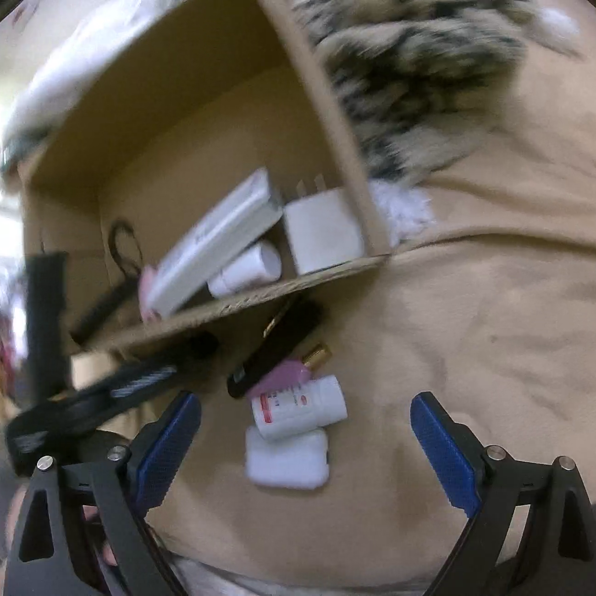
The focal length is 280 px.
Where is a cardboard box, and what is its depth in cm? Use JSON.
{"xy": [223, 91], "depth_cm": 17.1}
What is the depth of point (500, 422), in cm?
12.0
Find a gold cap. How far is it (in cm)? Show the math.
Pixel: (320, 355)
Opposite edges: (306, 366), (328, 347)
Size in pixels = √((328 − 306)² + (366 − 347)²) = 29 px
Actual size ≈ 1.7 cm
Depth = focal length × actual size / size in pixels = 280 × 1.7 / 29 = 16.4 cm
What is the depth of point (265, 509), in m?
0.167
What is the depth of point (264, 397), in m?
0.144
